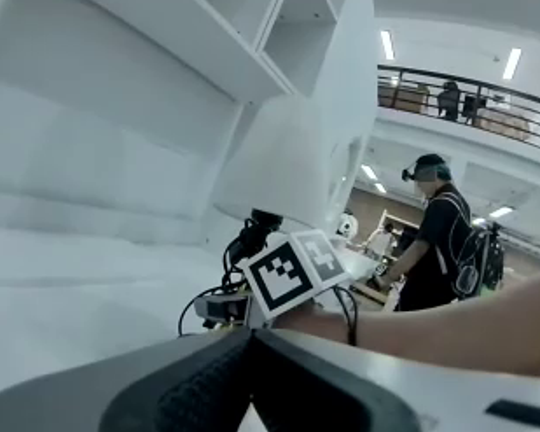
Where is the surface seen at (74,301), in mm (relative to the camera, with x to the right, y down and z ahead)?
(-299, 138, 338)

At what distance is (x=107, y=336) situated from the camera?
1.025ft

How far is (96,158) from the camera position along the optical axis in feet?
1.733

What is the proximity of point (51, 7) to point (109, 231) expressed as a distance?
0.527 metres

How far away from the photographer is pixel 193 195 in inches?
32.79

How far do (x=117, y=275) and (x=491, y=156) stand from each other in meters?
4.843

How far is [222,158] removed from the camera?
888 mm

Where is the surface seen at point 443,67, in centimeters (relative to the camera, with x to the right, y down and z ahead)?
(347.9, -286.8, 430.9)

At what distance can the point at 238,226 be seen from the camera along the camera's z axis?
2.745 ft

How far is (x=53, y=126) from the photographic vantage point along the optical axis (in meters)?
0.422

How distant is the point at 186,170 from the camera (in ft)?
2.538

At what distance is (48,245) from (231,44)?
21.76 inches

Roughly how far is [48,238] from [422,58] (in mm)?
6241

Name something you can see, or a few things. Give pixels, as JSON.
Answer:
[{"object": "shade", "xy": [290, 163]}]

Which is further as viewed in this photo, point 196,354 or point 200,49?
point 200,49

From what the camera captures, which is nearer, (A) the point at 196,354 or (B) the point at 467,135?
(A) the point at 196,354

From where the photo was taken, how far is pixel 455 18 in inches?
142.60

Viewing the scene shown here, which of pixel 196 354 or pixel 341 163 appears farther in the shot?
pixel 341 163
